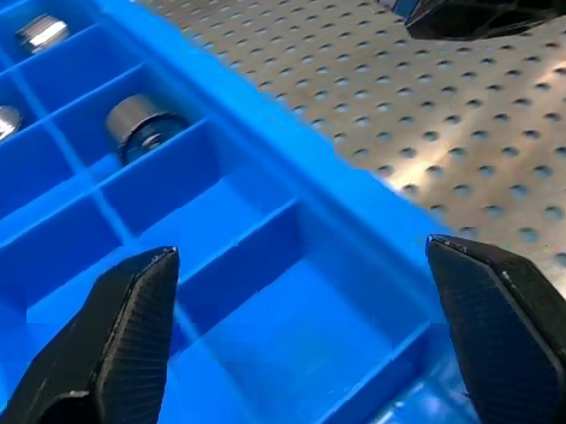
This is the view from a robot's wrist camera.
> Is the gap between the camera and point (495,237) smaller than 13 centimeters?
no
> camera to point (490,300) distance pls
No need to be exact.
8 centimeters
> What's the range from the camera to point (10,263)? No need to be exact.
16 centimeters
> What's the distance between point (245,119) and point (490,300)? No need to be exact.
10 centimeters
